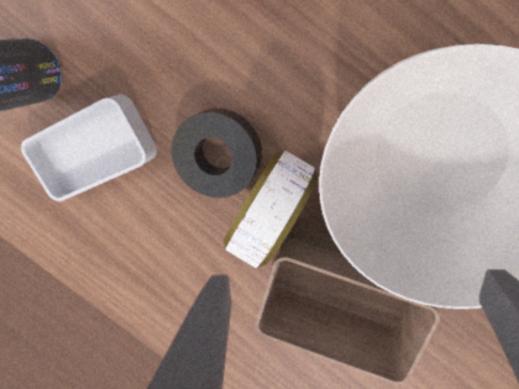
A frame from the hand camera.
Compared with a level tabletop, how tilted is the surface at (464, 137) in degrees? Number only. 0
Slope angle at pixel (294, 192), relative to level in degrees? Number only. 52
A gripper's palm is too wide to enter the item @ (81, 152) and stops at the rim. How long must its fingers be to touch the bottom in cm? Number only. 1.7
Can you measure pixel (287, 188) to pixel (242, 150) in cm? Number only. 6.8
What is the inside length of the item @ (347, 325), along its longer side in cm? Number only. 11.7
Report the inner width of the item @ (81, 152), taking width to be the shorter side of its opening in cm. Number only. 5.5
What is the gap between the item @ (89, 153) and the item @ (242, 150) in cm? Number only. 2.3
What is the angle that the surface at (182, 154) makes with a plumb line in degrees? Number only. 90
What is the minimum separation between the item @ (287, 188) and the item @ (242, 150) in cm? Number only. 0.7
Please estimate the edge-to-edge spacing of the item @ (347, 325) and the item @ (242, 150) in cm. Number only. 5.0
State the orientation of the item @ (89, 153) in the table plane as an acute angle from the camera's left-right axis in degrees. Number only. 26
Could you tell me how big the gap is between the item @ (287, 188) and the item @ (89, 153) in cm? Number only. 9.1
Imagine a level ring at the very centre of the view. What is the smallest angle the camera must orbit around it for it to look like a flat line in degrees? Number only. 63
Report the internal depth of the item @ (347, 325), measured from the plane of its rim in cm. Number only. 6.1
